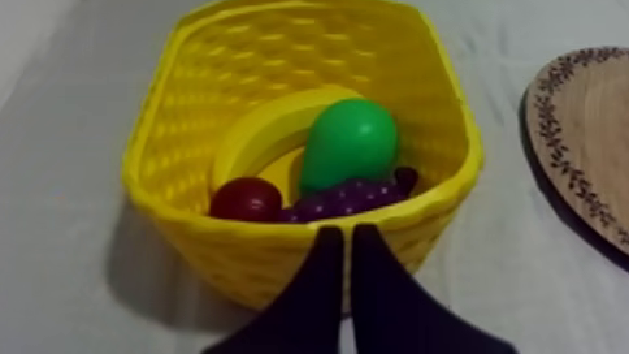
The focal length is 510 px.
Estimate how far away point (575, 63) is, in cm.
45.5
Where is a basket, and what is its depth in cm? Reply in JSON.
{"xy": [264, 44], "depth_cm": 38.9}
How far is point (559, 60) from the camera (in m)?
0.46
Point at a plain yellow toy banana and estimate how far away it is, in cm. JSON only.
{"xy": [267, 133], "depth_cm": 38.5}
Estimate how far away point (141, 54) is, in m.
0.51
